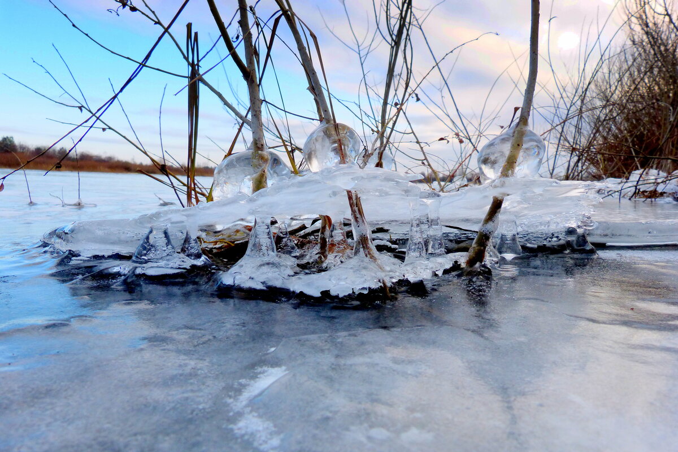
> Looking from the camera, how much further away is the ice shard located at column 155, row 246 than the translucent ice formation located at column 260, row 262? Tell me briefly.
Roughly 9.7cm.
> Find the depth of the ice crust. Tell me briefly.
Looks like 59.0cm.
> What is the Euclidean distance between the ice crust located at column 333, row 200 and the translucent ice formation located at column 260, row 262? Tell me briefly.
Roughly 10.7cm.
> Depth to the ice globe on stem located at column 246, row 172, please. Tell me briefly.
Roughly 64.0cm from the viewpoint.
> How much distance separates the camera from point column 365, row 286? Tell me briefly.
Depth: 54.8cm.
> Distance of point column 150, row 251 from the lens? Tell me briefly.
It's 70.2cm away.
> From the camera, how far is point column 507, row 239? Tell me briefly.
Its depth is about 79.4cm.
